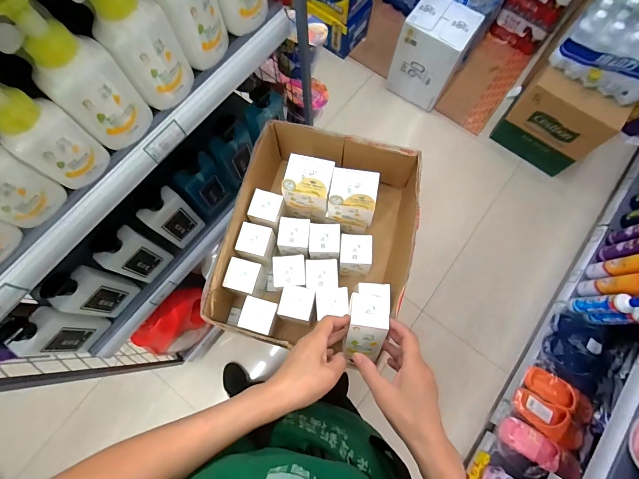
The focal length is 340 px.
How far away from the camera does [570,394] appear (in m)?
1.142

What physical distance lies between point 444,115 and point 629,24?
68.3cm

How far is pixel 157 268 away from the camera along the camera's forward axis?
76.3 centimetres

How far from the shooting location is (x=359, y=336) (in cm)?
45.8

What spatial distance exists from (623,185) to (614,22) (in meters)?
0.704

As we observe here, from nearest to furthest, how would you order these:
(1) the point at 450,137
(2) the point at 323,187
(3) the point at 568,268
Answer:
(2) the point at 323,187 < (3) the point at 568,268 < (1) the point at 450,137

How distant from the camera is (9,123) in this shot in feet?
1.209

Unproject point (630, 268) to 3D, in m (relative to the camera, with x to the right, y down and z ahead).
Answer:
(1.019, 0.096, 1.108)

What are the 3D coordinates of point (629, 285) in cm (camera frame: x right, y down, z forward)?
(100.1, 14.9, 109.1)

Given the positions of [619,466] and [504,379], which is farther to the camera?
[504,379]

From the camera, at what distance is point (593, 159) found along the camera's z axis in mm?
1563

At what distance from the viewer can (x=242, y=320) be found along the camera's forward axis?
530 millimetres

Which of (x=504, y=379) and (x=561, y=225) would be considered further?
(x=561, y=225)

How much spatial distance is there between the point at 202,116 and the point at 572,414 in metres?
1.408

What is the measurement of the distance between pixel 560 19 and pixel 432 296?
1624 millimetres

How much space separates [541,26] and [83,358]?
2.231 meters

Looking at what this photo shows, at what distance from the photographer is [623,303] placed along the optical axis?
1.058m

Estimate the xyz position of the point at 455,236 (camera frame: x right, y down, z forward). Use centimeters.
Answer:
(55.1, -1.1, 136.7)

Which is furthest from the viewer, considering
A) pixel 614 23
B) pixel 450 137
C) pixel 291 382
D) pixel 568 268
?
pixel 450 137

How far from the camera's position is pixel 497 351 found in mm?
1334

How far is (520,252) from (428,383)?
4.413 ft

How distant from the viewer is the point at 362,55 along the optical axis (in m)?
1.793

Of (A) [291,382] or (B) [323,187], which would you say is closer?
(A) [291,382]
